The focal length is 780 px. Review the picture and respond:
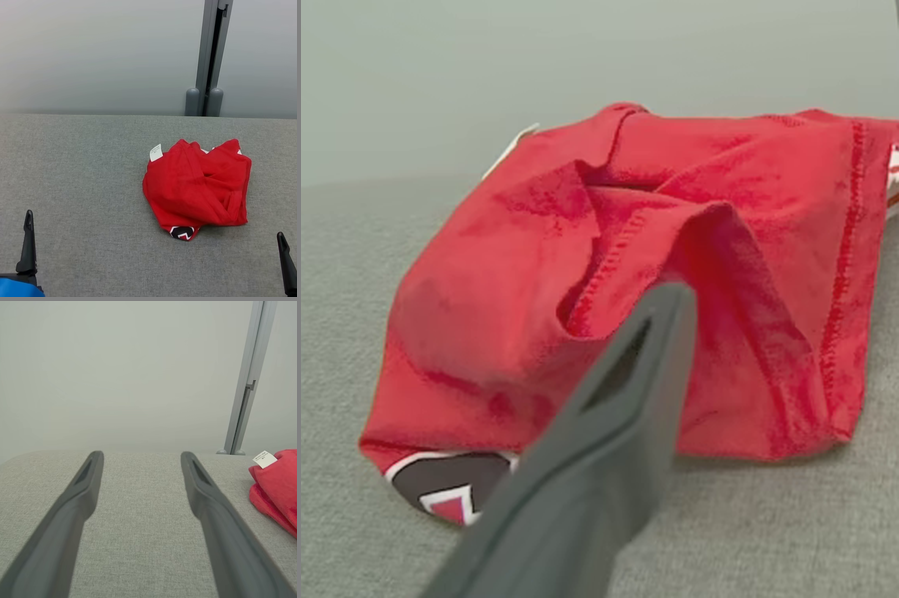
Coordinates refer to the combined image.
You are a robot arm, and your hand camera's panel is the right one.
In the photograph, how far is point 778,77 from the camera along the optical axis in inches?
27.92

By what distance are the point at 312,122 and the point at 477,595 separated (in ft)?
3.416

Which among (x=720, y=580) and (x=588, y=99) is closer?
(x=720, y=580)

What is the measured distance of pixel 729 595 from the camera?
202mm

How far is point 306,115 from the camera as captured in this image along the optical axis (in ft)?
3.388

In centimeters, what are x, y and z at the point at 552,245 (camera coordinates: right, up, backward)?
(-1.3, 1.6, -23.7)

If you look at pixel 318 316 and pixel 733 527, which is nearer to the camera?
pixel 733 527

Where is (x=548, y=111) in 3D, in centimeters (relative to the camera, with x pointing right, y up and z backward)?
(-5.2, 20.0, -85.8)

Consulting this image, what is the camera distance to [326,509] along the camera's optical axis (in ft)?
0.953

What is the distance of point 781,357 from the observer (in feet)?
0.724

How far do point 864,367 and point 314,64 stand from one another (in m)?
0.884

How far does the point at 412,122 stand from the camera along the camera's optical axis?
3.154ft

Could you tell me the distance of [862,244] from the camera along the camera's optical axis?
9.48 inches

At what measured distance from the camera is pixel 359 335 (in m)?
0.381

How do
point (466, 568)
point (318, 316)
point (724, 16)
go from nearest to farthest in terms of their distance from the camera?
point (466, 568) → point (318, 316) → point (724, 16)

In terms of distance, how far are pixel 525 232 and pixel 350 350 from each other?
0.515 ft

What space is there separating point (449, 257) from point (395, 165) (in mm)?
802
